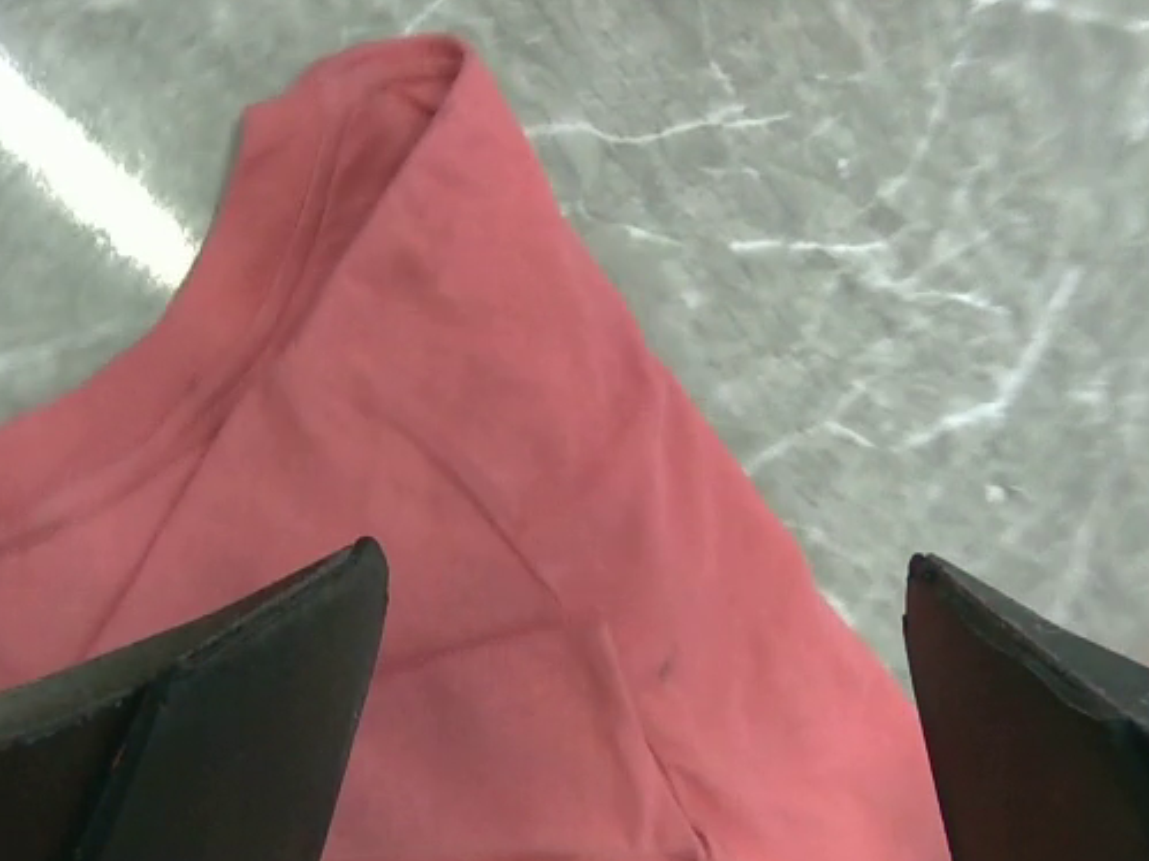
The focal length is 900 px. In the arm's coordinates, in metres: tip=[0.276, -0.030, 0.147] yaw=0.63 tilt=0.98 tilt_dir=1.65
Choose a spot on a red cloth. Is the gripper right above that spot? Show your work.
Red cloth: pixel (638, 786)
Spot straight below the gripper: (376, 491)
Offset right in the image ≈ 0.082 m
Offset up in the image ≈ -0.103 m
Image right, in the arm's axes = (cos(yaw), sin(yaw)) = (cos(0.63), sin(0.63)) = (0.808, 0.589)
Image up, in the arm's axes = (-sin(yaw), cos(yaw)) = (-0.589, 0.808)
Move = offset right × image right + offset up × image up = 0.082 × (0.808, 0.589) + (-0.103) × (-0.589, 0.808) = (0.127, -0.035) m
Goal = tip + move = (0.276, -0.030) + (0.127, -0.035) = (0.403, -0.065) m
Length of the move = √(0.127² + (-0.035)²) = 0.132 m
Lined up (within 0.02 m)? 0.132 ≥ 0.02, so no
